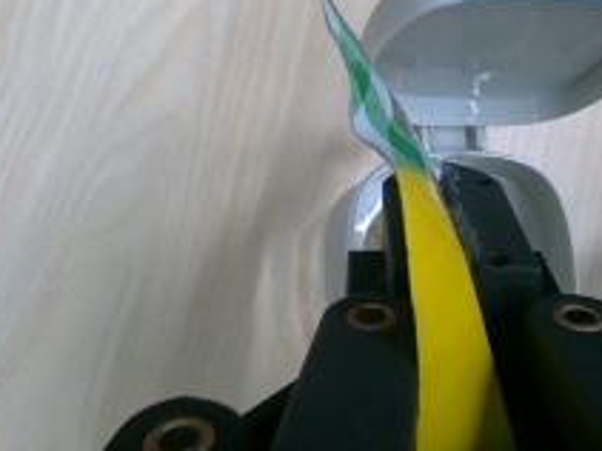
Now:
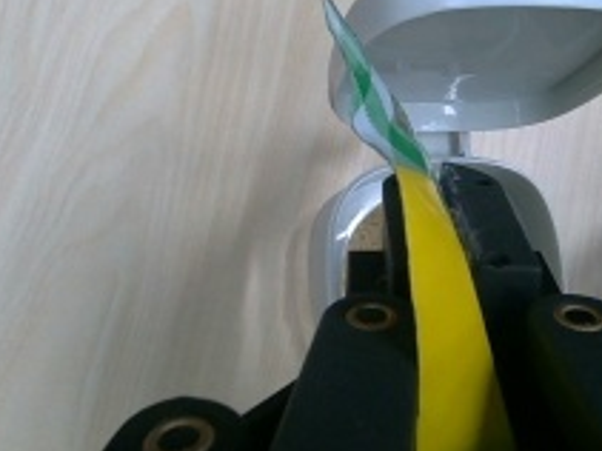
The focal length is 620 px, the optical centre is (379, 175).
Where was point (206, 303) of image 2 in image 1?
[219, 297]
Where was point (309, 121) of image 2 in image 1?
[324, 118]
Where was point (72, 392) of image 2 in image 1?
[85, 381]
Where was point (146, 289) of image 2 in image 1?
[160, 281]
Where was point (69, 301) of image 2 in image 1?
[84, 290]
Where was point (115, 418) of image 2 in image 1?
[126, 408]
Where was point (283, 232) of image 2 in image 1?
[296, 228]
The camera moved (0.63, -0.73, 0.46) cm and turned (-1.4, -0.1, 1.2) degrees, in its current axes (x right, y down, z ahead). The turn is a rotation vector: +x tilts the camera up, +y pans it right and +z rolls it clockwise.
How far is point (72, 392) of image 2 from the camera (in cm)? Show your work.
In image 1: (85, 381)
Lens distortion: small
Without the rotation = (85, 381) rotated by (1.4, 0.1, -1.2) degrees = (93, 370)
Parallax in y = 370 - 392 = -22 px
Pixels from centre = 370 - 175 = 195 px
Depth = (focal length * move down - pixels from centre * move ahead) / parallax = (620 * (-0.73) - 195 * 0.46) / (-22) = (-452.6 - 89.7) / (-22) = -542.3 / (-22) = 24.6 cm
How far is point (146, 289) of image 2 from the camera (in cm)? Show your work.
In image 1: (160, 281)
Lens distortion: small
Without the rotation = (160, 281) rotated by (1.4, 0.1, -1.2) degrees = (164, 270)
Parallax in y = 270 - 289 = -19 px
Pixels from centre = 270 - 175 = 95 px
Depth = (focal length * move down - pixels from centre * move ahead) / parallax = (620 * (-0.73) - 95 * 0.46) / (-19) = (-452.6 - 43.7) / (-19) = -496.3 / (-19) = 26.1 cm
